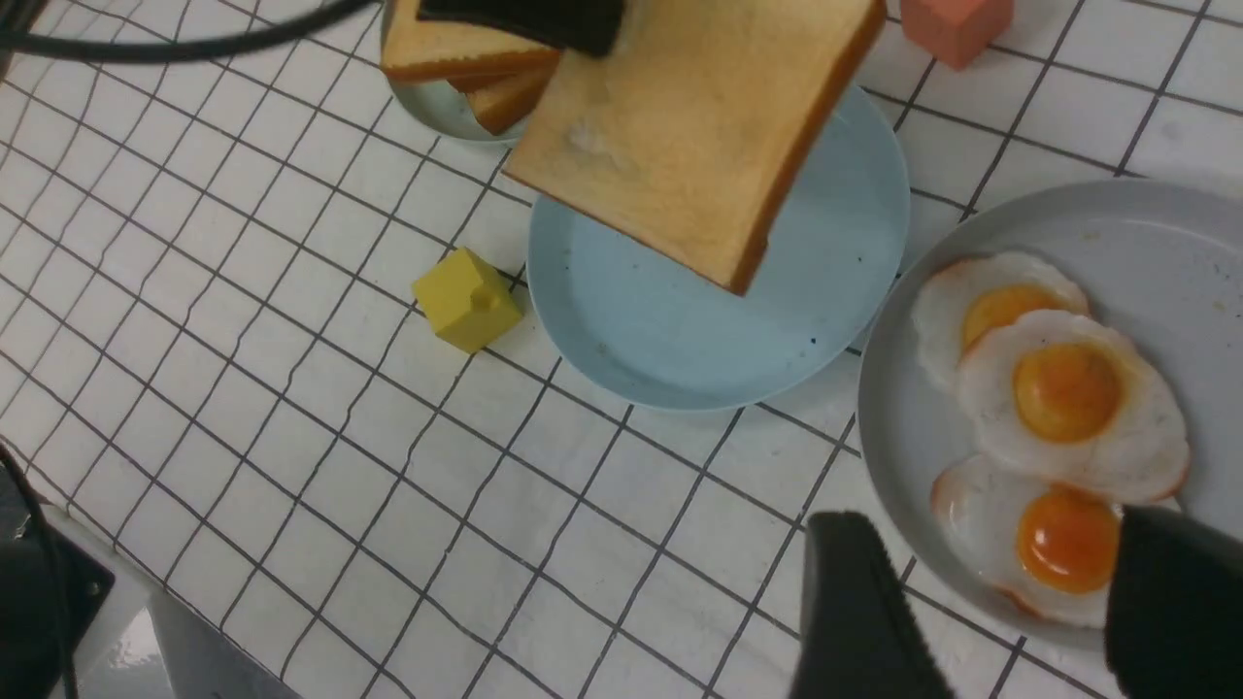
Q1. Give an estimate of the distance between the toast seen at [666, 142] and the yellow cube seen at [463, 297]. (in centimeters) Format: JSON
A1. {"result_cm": 14.8}

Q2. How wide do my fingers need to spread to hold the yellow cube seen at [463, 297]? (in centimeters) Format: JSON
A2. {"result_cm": 4.4}

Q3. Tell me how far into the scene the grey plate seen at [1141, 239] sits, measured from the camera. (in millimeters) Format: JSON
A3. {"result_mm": 364}

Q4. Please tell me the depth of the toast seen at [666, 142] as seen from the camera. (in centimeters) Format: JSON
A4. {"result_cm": 33.8}

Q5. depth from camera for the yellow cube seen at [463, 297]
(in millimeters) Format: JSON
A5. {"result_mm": 436}

